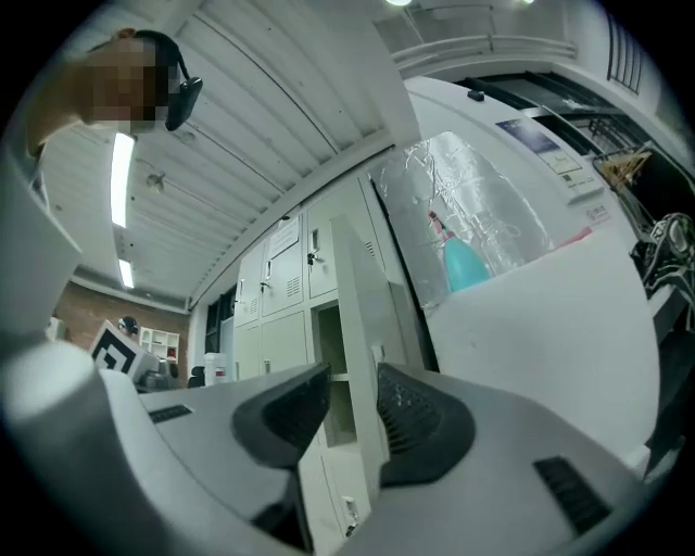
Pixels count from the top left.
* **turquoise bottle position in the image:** (467, 266)
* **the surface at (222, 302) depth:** 269.3 cm
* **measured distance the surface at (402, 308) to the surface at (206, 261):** 314.8 cm
